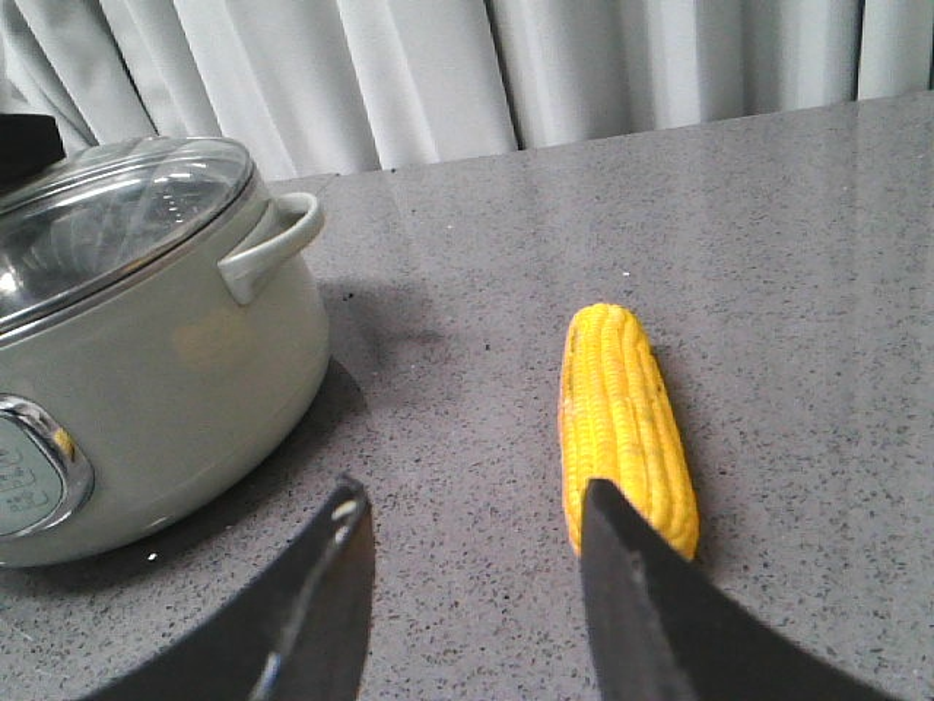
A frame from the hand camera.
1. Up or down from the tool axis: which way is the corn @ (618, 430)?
down
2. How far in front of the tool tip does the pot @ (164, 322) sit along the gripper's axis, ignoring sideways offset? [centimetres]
20.6 centimetres
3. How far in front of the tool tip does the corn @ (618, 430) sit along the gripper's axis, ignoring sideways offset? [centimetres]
15.6 centimetres
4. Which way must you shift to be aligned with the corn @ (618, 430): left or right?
right
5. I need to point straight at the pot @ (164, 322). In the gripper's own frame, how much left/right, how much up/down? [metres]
0.135 metres to the left, 0.036 metres down
